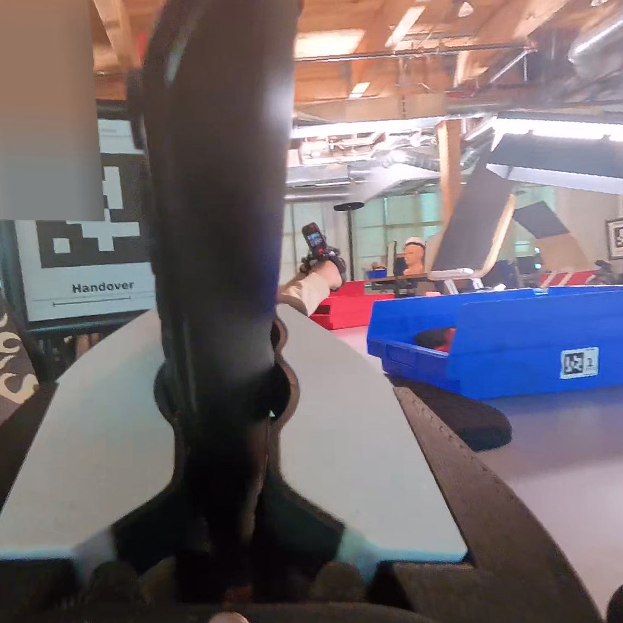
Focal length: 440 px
### depth of the spot at pixel (x=402, y=9)
[centimeters] Reply in plain English.
Measured from the camera, the spot at pixel (x=402, y=9) is 414 centimeters away.

### How far does the spot at pixel (x=499, y=56) lie from the point of view of this shot, in centimeters? Reply in plain English.
From where the picture was taken, the spot at pixel (x=499, y=56) is about 518 centimeters away.

### Length of the straight line joining the spot at pixel (x=296, y=104) and the spot at pixel (x=499, y=56), in centimeters? Reply in plain English.
The spot at pixel (x=499, y=56) lies at a distance from the spot at pixel (x=296, y=104) of about 213 centimeters.

### Taking the spot at pixel (x=127, y=357) as the reference, how far behind it is the spot at pixel (x=564, y=482) in depth, in centimeters? Reply in plain English.
Behind the spot at pixel (x=127, y=357), at a greater camera distance, sits the spot at pixel (x=564, y=482), by 21 centimeters.

### what is distance between the spot at pixel (x=339, y=60) and the spot at pixel (x=607, y=41)
[centimeters] Reply in plain English.
Straight-line distance, the spot at pixel (x=339, y=60) to the spot at pixel (x=607, y=41): 215 centimeters.

